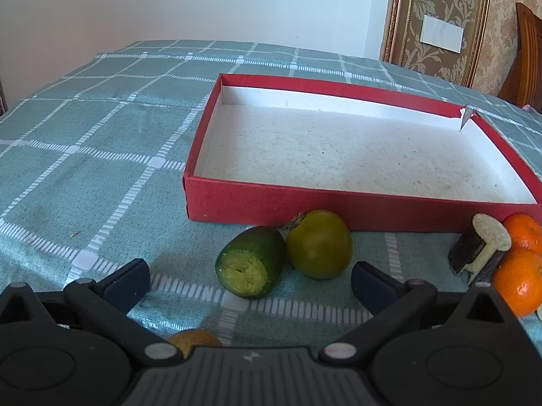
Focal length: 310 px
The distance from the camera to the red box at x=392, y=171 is 24 cm.
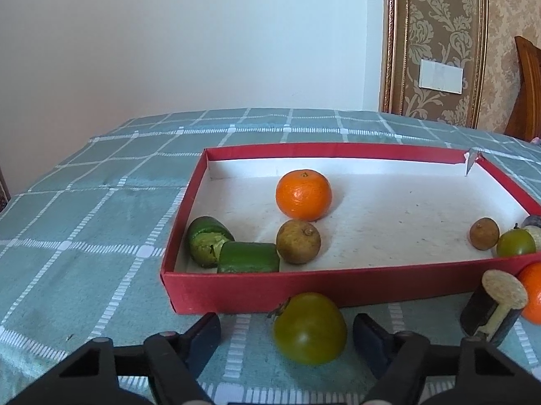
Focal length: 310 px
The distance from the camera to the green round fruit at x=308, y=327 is 13 cm.
